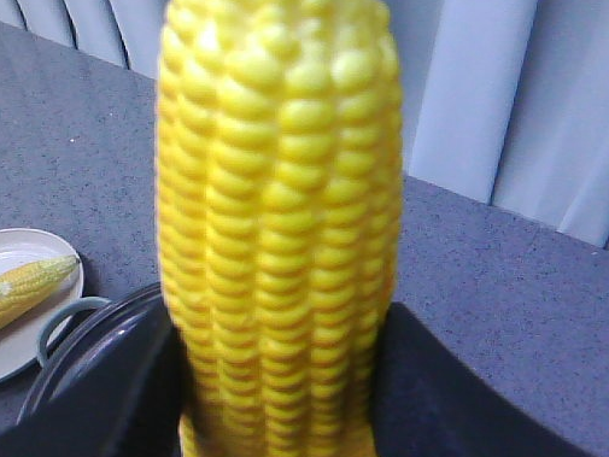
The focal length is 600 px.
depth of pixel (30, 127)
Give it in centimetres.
roughly 83.5 centimeters
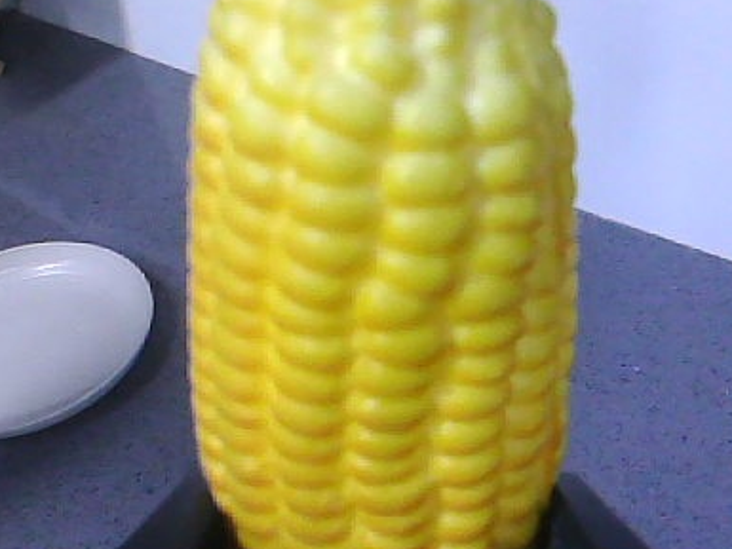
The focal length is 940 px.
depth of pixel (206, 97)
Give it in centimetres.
roughly 8.2 centimeters
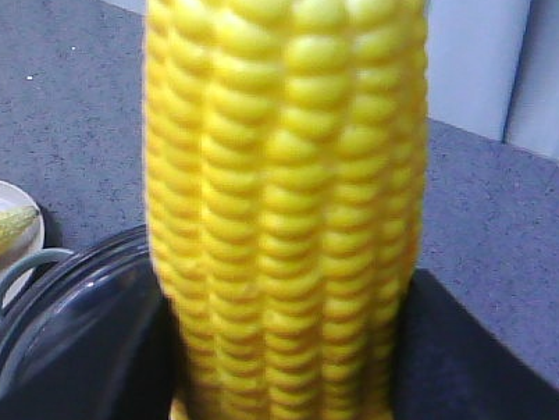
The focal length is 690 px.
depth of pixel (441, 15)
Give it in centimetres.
roughly 62.7 centimeters
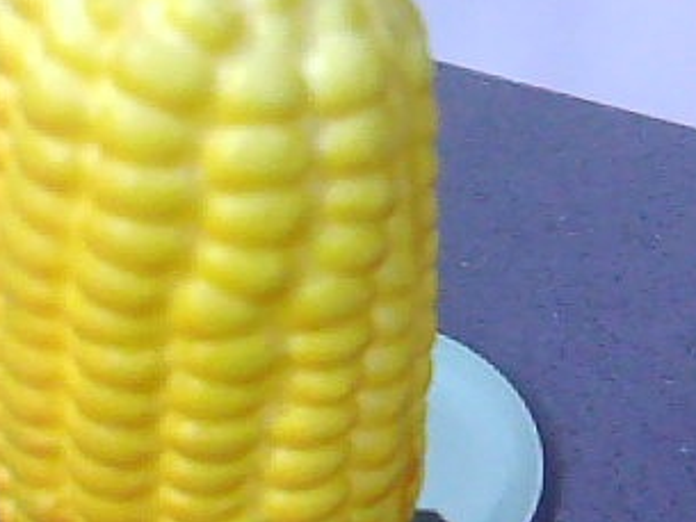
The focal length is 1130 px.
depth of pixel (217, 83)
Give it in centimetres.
roughly 7.5 centimeters
